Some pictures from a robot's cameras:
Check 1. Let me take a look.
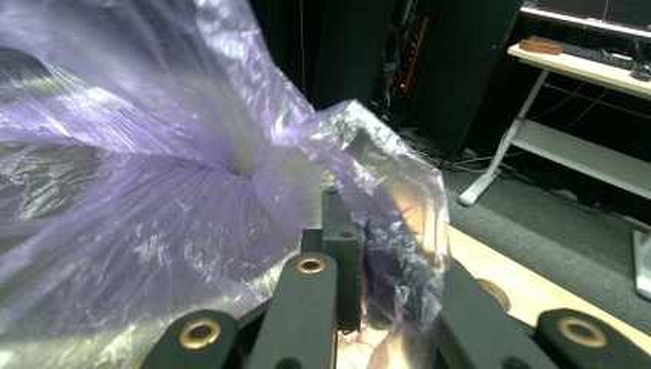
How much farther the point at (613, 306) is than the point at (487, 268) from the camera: 0.84 m.
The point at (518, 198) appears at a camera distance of 1.75 m.
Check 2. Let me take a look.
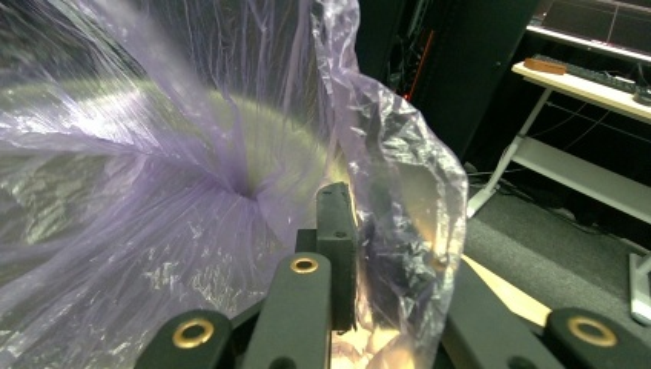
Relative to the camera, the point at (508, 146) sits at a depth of 1.72 m.
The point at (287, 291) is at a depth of 0.06 m.
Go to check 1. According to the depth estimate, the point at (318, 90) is 1.66 m from the camera.
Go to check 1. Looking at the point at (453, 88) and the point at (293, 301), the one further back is the point at (453, 88).
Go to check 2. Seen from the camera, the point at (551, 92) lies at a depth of 1.53 m.
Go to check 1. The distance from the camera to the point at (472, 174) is 1.88 m.
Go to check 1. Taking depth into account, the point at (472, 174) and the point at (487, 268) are 1.60 m apart.
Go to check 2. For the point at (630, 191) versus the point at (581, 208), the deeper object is the point at (581, 208).
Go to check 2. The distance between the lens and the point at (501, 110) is 1.64 m.
